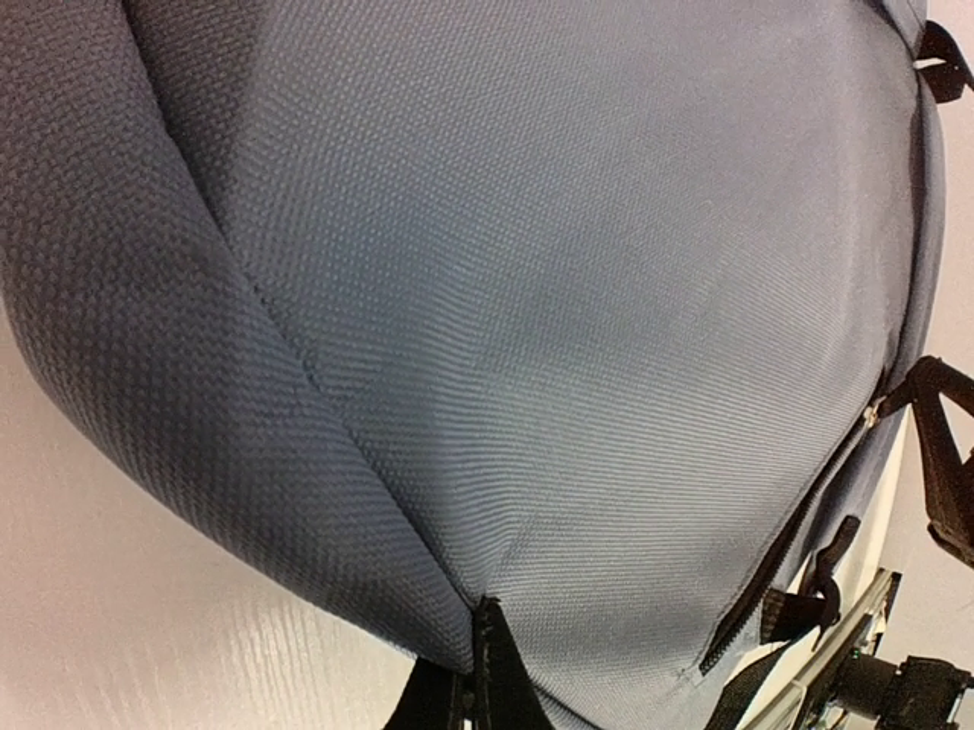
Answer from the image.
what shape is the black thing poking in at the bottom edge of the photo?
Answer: it's pointed, narrowing toward the top.
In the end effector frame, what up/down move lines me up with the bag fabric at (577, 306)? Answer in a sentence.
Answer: You need 5.1 centimetres up.
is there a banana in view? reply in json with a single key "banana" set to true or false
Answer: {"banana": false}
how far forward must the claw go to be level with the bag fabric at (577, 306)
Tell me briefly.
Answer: Roughly 3.7 centimetres.
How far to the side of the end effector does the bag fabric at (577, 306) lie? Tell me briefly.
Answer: For the bag fabric at (577, 306): 2.1 centimetres to the right.
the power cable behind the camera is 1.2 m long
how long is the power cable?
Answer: the power cable is 1.2 m long.
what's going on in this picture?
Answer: a close-up of a grey-blue woven fabric bag with a zipper and dark straps, lying on a pale surface with a black gripper tip at the bottom edge.
